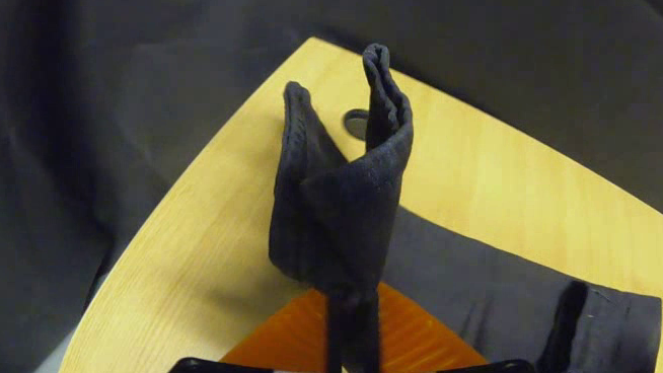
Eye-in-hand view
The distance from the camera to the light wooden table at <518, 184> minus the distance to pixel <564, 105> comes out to 0.066m.
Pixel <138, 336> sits 0.252m from the camera.
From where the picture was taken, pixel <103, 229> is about 0.793m away.
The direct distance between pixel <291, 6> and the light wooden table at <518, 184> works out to 0.455m.
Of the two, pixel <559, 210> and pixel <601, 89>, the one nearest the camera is pixel <601, 89>.
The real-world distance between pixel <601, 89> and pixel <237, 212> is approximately 0.519m.
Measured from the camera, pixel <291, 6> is 0.376m away.
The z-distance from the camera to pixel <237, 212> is 0.345m.
